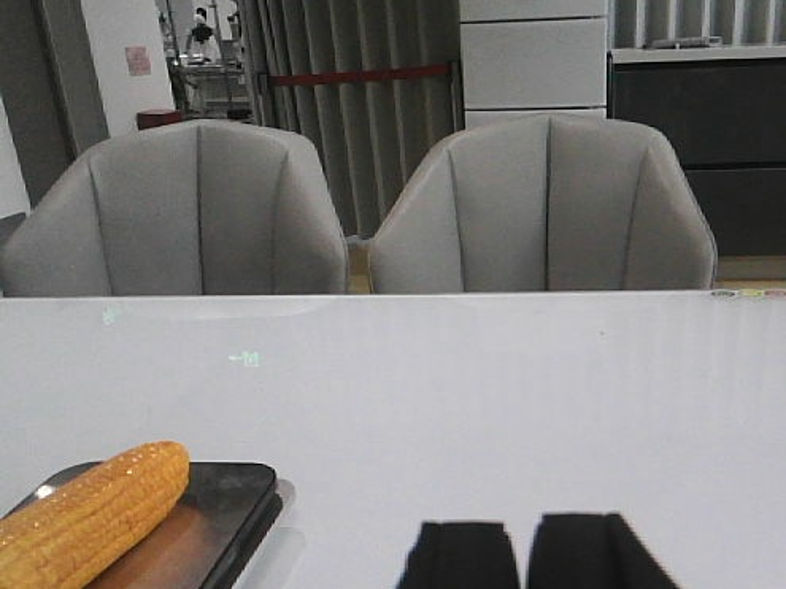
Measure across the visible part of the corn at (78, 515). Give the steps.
Actual span ≈ 4.4 cm
Endpoints: (62, 486), (106, 565)
Span in pixels = √((106 − 62)² + (565 − 486)²) = 90 px
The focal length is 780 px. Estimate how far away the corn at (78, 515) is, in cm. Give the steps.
Depth = focal length × actual span ÷ span in pixels = 780 × 4.4 ÷ 90 = 38.1 cm
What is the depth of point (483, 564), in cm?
10.4
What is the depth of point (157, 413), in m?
0.636
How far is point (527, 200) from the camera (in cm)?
117.8
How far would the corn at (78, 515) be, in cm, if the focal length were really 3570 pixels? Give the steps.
Depth = focal length × actual span ÷ span in pixels = 3570 × 4.4 ÷ 90 = 174.5 cm
